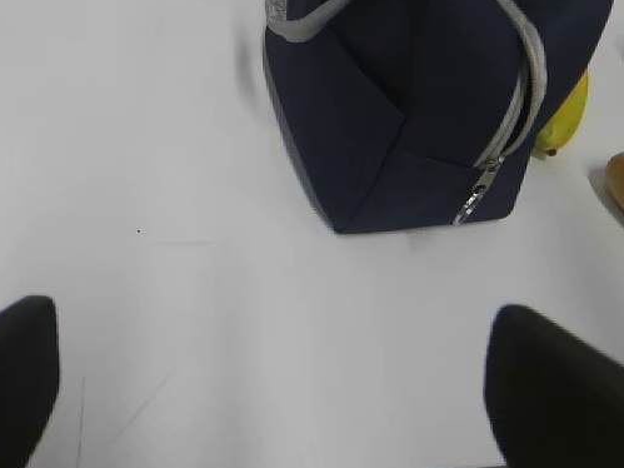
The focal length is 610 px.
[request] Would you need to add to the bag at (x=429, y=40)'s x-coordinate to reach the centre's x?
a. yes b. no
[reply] b
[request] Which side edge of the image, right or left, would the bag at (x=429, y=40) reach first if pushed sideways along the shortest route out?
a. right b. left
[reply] a
